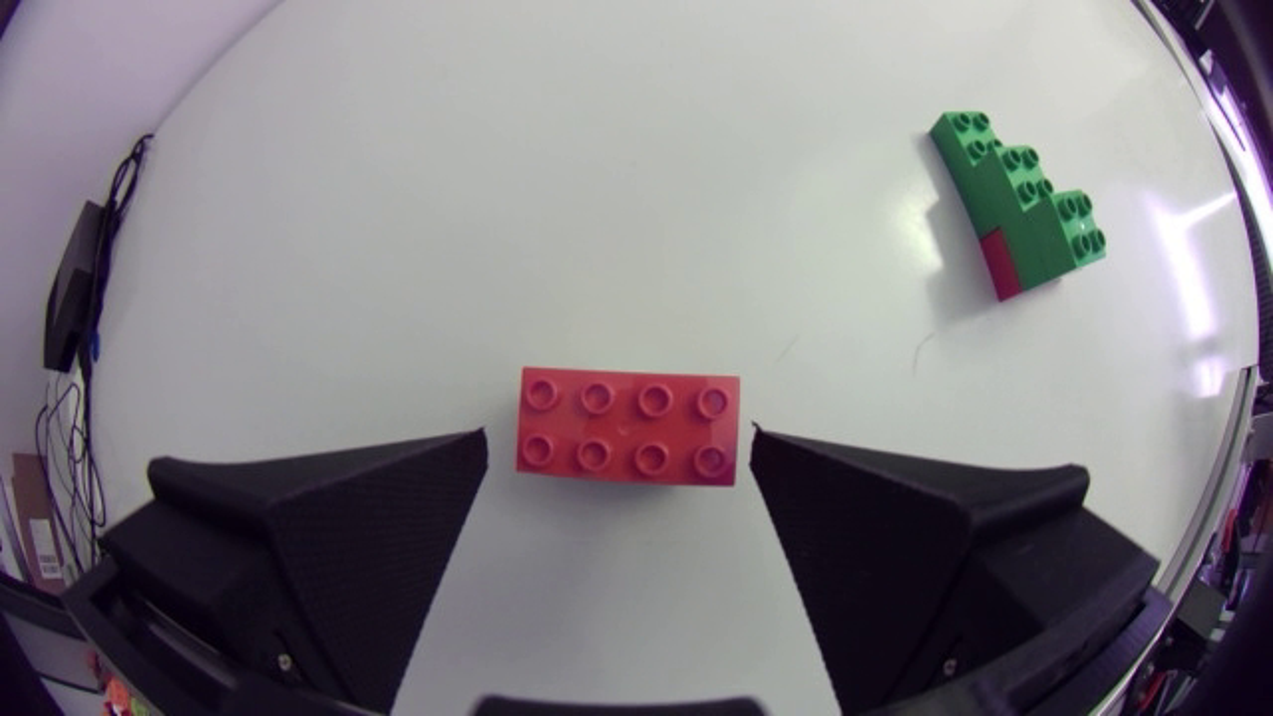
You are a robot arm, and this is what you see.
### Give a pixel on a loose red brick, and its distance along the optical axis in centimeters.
(627, 422), 12.5 cm

